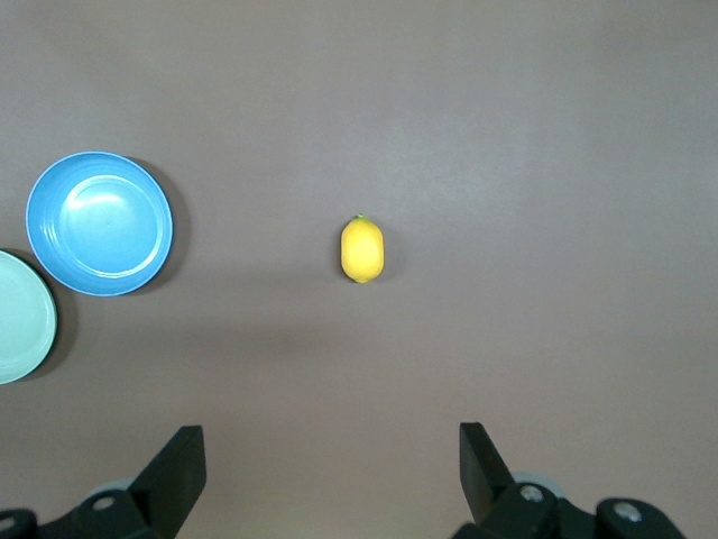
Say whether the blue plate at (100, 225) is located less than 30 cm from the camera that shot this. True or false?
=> False.
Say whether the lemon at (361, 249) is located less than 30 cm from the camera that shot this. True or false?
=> False.
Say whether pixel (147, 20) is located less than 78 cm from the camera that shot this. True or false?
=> True.
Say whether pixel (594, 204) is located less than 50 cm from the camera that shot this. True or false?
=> False.
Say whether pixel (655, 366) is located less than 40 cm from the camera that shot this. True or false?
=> False.
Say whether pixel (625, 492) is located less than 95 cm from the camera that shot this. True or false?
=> True.
